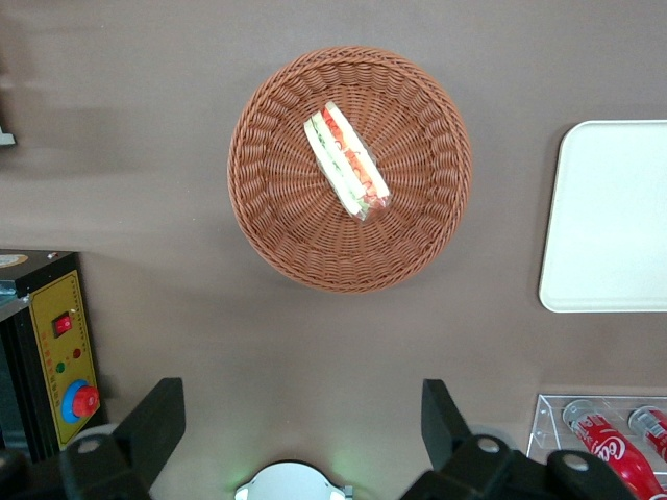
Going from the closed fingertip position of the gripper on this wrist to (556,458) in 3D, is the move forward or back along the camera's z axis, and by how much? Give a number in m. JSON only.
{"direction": "back", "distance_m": 0.066}

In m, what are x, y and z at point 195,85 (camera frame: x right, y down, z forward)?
(-0.178, -0.215, 0.509)

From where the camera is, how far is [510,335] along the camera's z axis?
1.998 feet

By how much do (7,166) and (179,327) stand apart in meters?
0.316

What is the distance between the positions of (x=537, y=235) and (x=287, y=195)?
0.351 m

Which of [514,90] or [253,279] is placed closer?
[514,90]

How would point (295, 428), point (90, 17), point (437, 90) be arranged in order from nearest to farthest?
1. point (437, 90)
2. point (90, 17)
3. point (295, 428)

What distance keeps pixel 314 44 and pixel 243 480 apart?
0.696m

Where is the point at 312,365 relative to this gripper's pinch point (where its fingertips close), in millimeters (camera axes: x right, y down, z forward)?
(-25, 118, 464)

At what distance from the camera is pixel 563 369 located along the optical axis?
626 millimetres

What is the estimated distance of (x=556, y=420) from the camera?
65.1cm

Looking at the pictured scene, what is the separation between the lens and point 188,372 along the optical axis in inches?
24.99

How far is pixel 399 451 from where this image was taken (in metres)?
0.676

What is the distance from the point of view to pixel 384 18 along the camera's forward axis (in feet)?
1.591

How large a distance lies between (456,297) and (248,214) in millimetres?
319

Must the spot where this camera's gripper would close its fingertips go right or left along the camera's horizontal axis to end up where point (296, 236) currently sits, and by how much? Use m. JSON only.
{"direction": "left", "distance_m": 0.042}

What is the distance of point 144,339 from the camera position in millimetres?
618

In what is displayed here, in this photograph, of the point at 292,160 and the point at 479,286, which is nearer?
the point at 292,160

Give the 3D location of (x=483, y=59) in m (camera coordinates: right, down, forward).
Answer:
(0.181, -0.242, 0.497)

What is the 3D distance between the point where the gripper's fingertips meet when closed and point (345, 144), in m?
0.337

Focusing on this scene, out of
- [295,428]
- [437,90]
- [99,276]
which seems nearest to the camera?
[437,90]

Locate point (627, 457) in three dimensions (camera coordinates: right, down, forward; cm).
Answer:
(38.9, 27.0, 53.8)

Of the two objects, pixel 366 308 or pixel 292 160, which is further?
pixel 366 308

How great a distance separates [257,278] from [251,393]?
0.197 metres

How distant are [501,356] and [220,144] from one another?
0.515 metres

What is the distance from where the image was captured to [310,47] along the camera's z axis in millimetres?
496

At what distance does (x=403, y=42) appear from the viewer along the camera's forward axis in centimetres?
49.3
